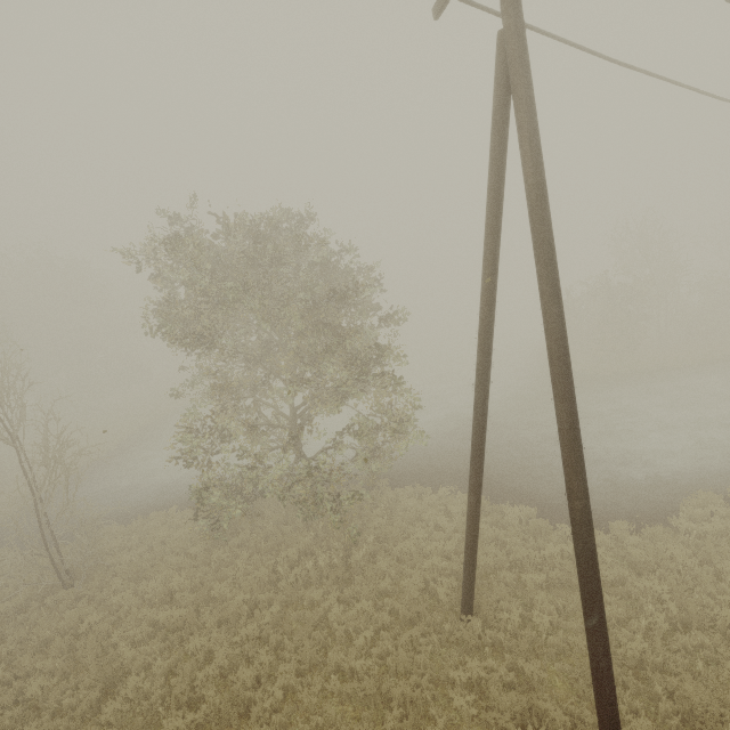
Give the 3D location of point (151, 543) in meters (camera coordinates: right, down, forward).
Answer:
(-8.29, 6.92, 14.15)

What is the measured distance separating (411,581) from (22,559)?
11.1m

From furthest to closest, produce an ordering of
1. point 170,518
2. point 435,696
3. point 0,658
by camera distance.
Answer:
1. point 170,518
2. point 0,658
3. point 435,696

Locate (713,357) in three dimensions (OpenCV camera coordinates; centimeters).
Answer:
(2329, -50, 2439)

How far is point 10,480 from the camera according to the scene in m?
24.2

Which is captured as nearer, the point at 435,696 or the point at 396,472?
the point at 435,696

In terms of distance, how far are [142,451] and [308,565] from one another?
2123 cm

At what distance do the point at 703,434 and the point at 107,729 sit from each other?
21.8 meters

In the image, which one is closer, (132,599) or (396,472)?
(132,599)

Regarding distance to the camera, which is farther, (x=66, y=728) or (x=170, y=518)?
(x=170, y=518)

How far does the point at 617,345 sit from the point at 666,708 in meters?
23.7

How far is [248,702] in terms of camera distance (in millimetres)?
7770

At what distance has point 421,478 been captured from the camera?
15883 millimetres

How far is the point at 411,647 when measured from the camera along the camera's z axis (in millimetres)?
8320

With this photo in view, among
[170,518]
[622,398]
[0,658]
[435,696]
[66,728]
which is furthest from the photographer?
[622,398]

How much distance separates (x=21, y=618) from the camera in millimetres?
11328

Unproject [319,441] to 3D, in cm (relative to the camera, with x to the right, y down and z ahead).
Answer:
(-277, 474, 2247)

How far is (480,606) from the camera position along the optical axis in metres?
8.65

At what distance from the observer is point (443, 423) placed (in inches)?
856

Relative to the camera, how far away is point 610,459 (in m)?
14.9
